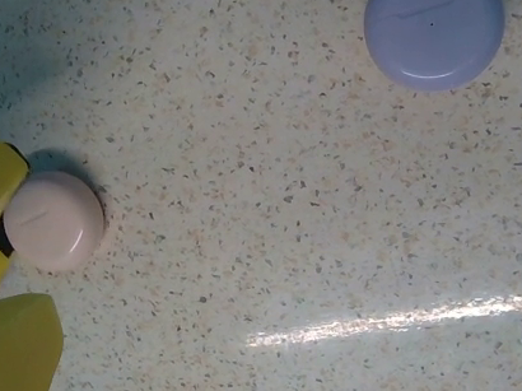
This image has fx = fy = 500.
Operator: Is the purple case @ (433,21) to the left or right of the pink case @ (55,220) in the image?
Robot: Right.
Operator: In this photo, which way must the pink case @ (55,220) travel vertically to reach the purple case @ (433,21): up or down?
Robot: Up.
